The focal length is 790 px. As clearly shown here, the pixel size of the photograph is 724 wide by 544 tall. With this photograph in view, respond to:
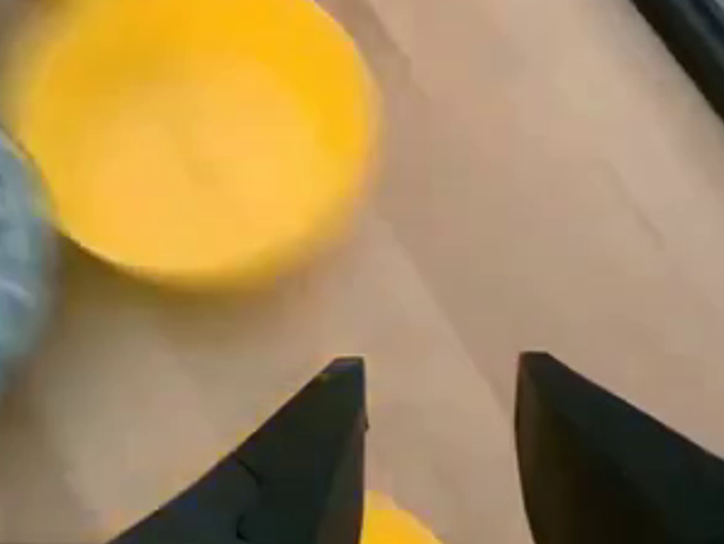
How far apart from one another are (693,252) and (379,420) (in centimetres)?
15.0

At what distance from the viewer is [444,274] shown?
0.997 ft

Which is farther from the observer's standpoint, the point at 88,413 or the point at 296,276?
the point at 296,276

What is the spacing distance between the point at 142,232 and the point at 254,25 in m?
0.087

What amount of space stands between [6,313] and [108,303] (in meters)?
0.057

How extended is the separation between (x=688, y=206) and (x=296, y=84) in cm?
17.2

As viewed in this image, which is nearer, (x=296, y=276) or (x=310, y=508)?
(x=310, y=508)

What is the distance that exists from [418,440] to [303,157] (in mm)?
109

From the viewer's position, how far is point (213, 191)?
0.285m

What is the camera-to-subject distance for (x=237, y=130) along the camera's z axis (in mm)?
294

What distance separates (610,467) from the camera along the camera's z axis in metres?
0.073

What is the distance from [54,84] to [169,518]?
0.810ft

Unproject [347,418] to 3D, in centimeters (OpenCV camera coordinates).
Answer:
(-0.2, 1.5, 8.3)

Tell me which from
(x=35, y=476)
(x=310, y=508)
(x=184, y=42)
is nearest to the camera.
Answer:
(x=310, y=508)

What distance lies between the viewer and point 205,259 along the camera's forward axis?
26.8cm

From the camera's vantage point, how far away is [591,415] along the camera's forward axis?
83 millimetres

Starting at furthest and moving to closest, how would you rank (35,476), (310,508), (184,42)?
(184,42) > (35,476) > (310,508)

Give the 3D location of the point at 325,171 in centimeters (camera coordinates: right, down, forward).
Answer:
(-1.3, -3.5, 27.6)

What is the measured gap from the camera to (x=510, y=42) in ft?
1.118

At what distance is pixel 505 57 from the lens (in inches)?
13.32

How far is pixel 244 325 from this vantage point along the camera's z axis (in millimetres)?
286

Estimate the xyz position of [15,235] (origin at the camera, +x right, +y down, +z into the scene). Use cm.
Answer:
(-10.1, -1.1, 22.8)
